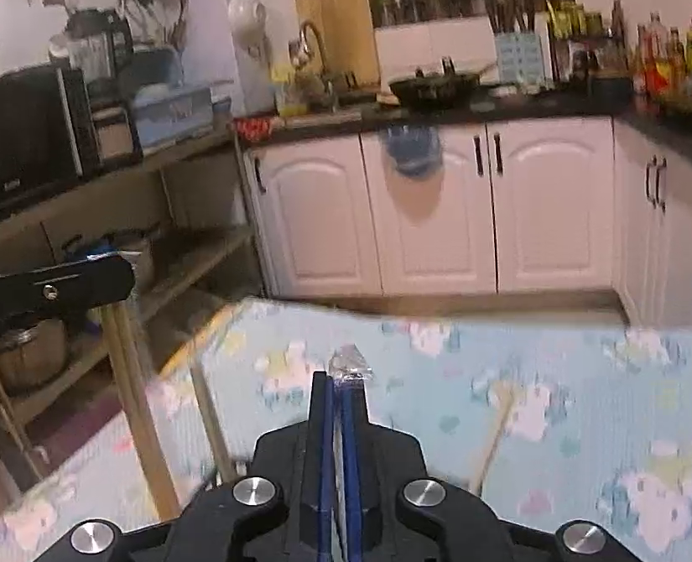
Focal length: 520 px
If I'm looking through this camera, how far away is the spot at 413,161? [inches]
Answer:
61.9 in.
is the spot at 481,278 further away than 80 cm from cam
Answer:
Yes.
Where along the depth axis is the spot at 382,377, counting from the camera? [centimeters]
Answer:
59.7 cm.
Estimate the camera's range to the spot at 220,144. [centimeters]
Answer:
173.2 cm.
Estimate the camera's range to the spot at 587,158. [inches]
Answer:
57.3 in.
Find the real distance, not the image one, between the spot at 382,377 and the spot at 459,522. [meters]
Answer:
0.533 m.
